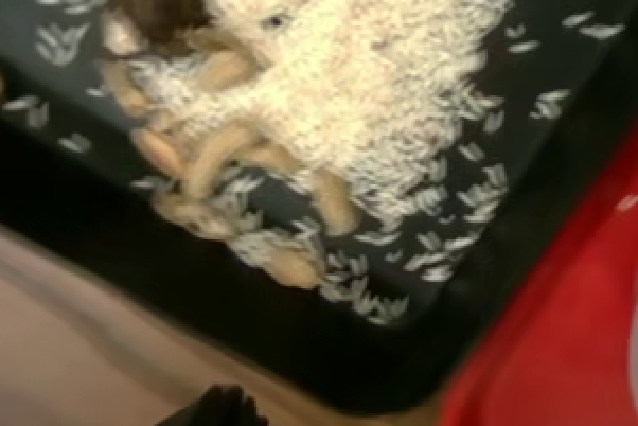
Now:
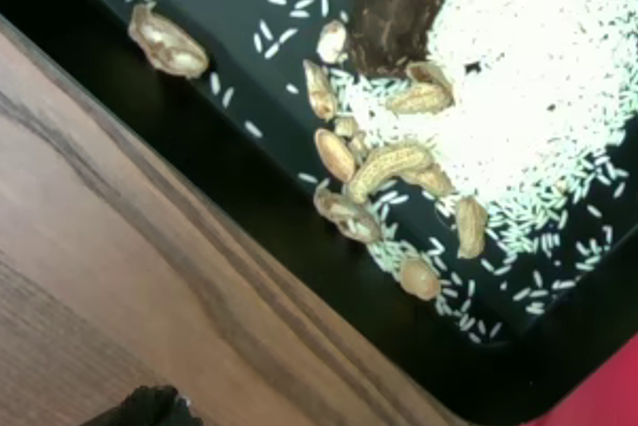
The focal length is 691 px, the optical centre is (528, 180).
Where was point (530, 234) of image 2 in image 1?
[402, 194]
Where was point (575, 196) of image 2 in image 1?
[440, 140]
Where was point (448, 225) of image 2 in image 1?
[306, 203]
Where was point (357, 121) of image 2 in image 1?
[172, 112]
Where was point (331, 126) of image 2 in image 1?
[146, 123]
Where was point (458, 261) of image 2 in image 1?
[333, 240]
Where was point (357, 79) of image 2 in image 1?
[159, 66]
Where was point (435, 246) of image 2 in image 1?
[302, 229]
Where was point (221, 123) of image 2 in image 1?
[34, 146]
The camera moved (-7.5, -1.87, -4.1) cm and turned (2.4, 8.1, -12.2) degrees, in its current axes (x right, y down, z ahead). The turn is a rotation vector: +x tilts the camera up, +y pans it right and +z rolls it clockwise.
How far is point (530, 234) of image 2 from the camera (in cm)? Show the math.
In image 1: (402, 194)
Lens distortion: small
Corrected for the turn = (402, 194) rotated by (-2.4, -8.1, 12.2) degrees = (295, 185)
Disparity in x = 295 − 530 = -235 px
Pixels from centre = 295 − 528 = -233 px
Depth = (focal length × move right − pixels from centre × move ahead) ÷ disparity = (691 × (-7.5) − (-233) × (-4.1)) ÷ (-235) = (-5182.5 − 955.3) ÷ (-235) = -6137.8 ÷ (-235) = 26.1 cm
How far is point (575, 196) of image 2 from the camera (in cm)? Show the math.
In image 1: (440, 140)
Lens distortion: small
Corrected for the turn = (440, 140) rotated by (-2.4, -8.1, 12.2) degrees = (347, 139)
Disparity in x = 347 − 575 = -228 px
Pixels from centre = 347 − 528 = -181 px
Depth = (focal length × move right − pixels from centre × move ahead) ÷ disparity = (691 × (-7.5) − (-181) × (-4.1)) ÷ (-228) = (-5182.5 − 742.1) ÷ (-228) = -5924.6 ÷ (-228) = 26.0 cm
